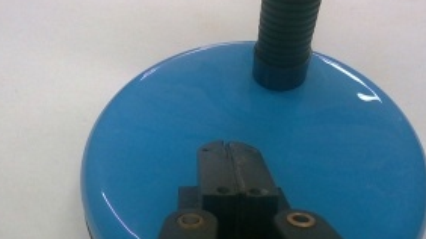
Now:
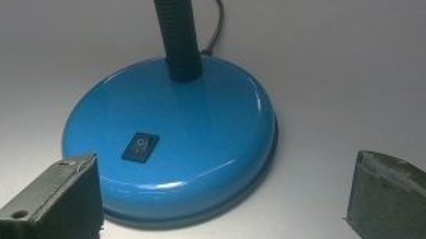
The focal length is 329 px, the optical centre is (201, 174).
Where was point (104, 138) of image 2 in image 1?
[152, 174]
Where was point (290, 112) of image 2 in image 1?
[425, 153]
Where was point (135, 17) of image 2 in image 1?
out of view
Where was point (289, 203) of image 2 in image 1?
out of view
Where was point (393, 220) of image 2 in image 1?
on the gripper
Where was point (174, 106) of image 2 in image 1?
[263, 130]
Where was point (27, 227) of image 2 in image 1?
on the gripper
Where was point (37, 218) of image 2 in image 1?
on the gripper
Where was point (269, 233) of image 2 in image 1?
out of view
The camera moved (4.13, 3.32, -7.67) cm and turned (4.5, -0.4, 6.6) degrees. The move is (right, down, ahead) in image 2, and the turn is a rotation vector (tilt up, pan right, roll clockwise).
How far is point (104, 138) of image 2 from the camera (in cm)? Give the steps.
Same point in image 1: (152, 174)
Lens distortion: small
Without the rotation = (152, 174) rotated by (-4.5, 0.4, -6.6) degrees = (156, 205)
Shift in y = 205 − 138 = 67 px
Pixels from centre = 205 − 174 = 31 px
Depth = (focal length × move down − pixels from centre × move ahead) / shift = (329 × 3.32 − 31 × (-7.67)) / 67 = (1092.28 − (-237.77)) / 67 = 1330.05 / 67 = 19.9 cm
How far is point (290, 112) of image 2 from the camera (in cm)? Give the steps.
Same point in image 1: (425, 153)
Lens distortion: small
Without the rotation = (425, 153) rotated by (-4.5, 0.4, -6.6) degrees = (425, 153)
Shift in x = 425 − 290 = 135 px
Pixels from centre = 425 − 201 = 224 px
Depth = (focal length × move right − pixels from centre × move ahead) / shift = (329 × 4.13 − 224 × (-7.67)) / 135 = (1358.77 − (-1718.08)) / 135 = 3076.85 / 135 = 22.8 cm
